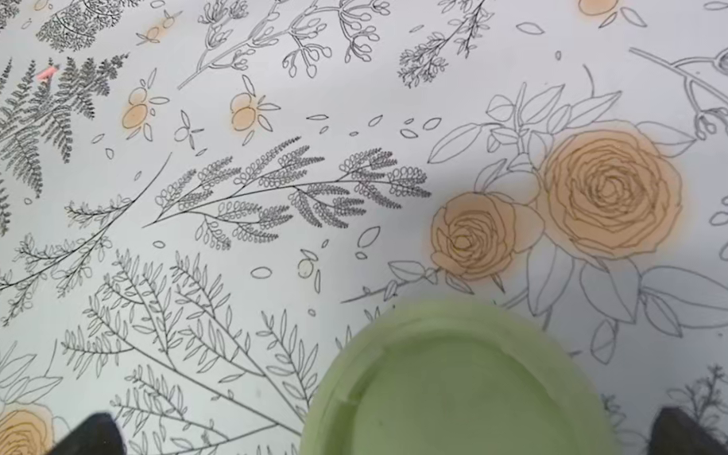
The depth at the point at (175, 151) is 0.22 m.
The image puts the point at (338, 416) at a depth of 0.15 m.
Of the pair the point at (578, 266) and the point at (293, 188), the one farther out is the point at (293, 188).
The distance separating the point at (293, 188) and the point at (175, 151) is roughly 0.06 m.
The camera sees the point at (203, 327) at a depth of 0.19 m.
